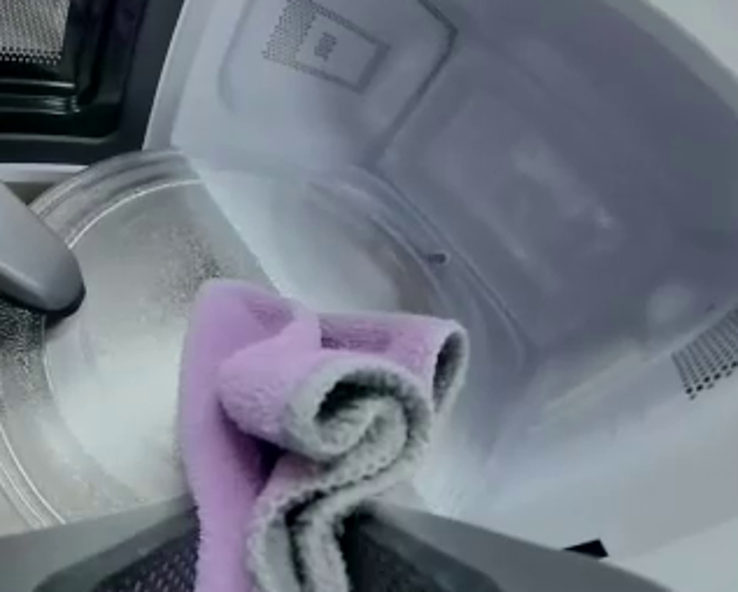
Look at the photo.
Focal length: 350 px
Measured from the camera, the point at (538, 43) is 24.9 centimeters away.
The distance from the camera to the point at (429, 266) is 32.4 centimeters.
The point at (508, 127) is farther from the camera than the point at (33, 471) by 26.6 centimeters.
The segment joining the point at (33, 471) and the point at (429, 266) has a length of 30.9 centimeters.
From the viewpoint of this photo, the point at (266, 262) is 19.0 centimeters away.
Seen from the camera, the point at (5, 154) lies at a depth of 14.2 centimeters.
